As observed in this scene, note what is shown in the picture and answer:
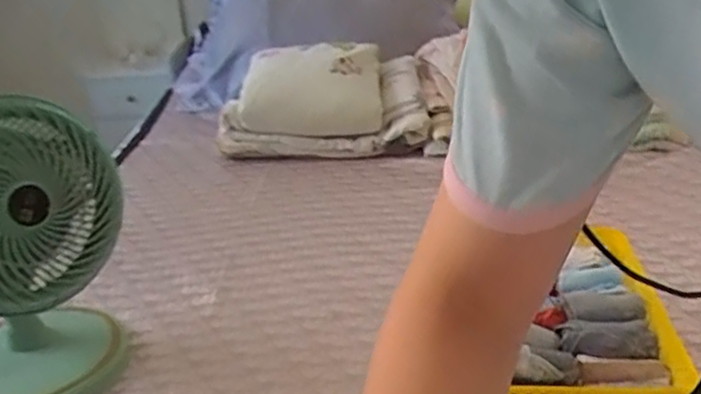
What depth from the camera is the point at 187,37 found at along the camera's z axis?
2.139 metres

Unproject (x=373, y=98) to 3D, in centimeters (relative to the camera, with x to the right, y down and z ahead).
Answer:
(4.6, -19.3, 133.6)

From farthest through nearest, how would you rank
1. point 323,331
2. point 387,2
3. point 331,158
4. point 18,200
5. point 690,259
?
point 387,2
point 331,158
point 690,259
point 323,331
point 18,200

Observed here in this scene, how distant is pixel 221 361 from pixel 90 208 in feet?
0.772

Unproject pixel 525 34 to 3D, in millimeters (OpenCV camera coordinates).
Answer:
(75, -70, 295)

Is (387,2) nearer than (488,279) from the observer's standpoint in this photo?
No

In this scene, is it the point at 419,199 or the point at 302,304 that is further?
the point at 419,199

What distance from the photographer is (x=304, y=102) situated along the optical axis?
132.0 cm

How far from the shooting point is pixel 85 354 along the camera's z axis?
0.870 meters

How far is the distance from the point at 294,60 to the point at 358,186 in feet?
1.127

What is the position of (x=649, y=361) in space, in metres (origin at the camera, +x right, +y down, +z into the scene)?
(0.309, 0.169, 0.706)

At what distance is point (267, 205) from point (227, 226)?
0.300 ft

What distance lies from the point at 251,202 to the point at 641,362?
669 mm

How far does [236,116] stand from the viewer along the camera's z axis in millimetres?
1265

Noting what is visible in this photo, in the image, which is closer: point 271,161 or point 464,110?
point 464,110

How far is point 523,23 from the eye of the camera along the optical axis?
0.294m

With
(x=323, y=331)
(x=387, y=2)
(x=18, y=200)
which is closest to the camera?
(x=18, y=200)

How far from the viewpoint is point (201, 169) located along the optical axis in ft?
4.145

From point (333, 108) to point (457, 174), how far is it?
98.5cm

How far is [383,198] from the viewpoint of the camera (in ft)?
3.767

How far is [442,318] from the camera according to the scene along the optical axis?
0.375 m

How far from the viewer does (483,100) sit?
326 mm

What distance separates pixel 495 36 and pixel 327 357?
1.942 ft
